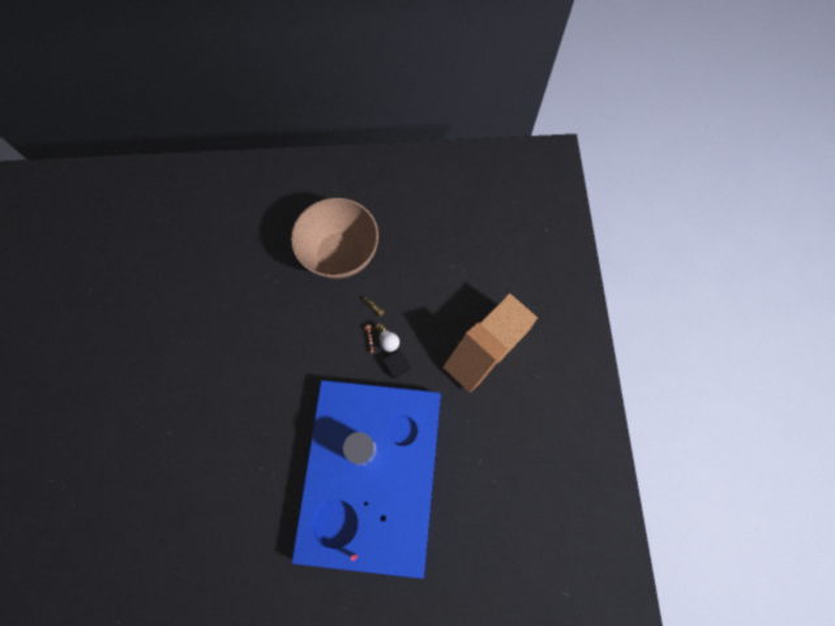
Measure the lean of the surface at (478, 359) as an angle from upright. About 28 degrees.
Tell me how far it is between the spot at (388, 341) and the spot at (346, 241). About 0.164 m.
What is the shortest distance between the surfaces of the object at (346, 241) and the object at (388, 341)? About 0.073 m.
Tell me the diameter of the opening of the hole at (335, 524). About 0.054 m.
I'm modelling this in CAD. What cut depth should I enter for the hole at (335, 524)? About 0.018 m.
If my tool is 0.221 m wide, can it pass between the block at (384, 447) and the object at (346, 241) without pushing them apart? No.
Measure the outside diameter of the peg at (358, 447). About 0.035 m.
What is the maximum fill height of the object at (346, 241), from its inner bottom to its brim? About 0.051 m.
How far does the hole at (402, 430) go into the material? About 0.009 m.
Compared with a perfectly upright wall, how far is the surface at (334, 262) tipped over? About 90 degrees.
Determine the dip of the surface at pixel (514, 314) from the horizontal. About 0 degrees.
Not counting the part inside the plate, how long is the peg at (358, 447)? About 0.045 m.
